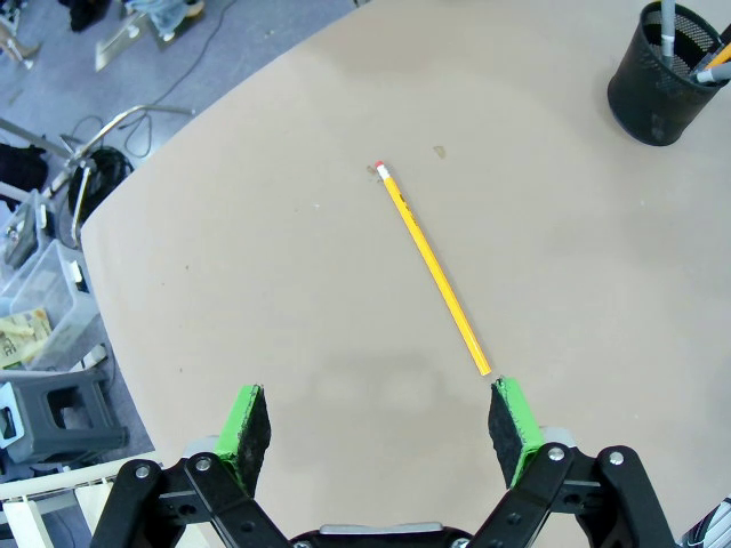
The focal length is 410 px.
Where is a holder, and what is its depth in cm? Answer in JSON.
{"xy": [667, 71], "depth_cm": 19.5}
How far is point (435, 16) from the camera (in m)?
0.341
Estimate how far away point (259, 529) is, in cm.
8.3
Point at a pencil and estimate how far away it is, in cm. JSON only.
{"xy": [435, 266], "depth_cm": 30.6}
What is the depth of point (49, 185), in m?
1.689
